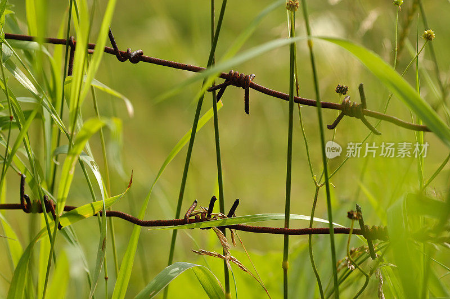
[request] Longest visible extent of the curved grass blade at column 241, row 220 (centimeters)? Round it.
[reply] 16 cm
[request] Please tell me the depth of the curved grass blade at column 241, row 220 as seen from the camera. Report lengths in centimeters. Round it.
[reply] 50 cm
